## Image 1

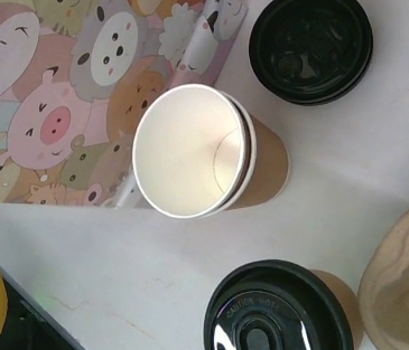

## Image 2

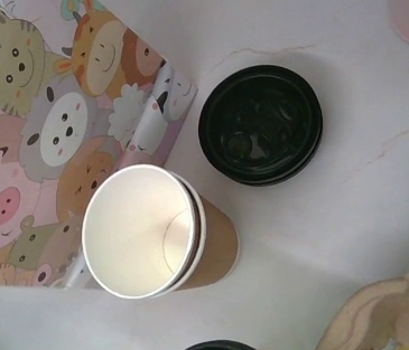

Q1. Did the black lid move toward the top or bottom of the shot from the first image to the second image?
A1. Bottom

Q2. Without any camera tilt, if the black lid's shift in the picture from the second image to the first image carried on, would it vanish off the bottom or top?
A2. Top

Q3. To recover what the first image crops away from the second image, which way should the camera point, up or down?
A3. Up

